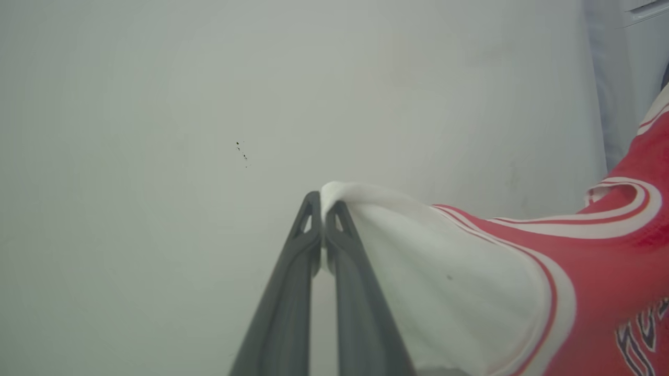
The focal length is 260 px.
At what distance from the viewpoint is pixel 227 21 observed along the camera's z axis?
1.476 ft

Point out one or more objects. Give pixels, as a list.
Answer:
- pale wall (209,104)

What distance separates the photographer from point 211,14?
17.61 inches

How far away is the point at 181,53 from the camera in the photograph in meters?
0.437

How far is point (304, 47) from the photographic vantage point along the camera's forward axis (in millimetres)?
494

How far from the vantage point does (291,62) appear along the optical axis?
1.589 ft
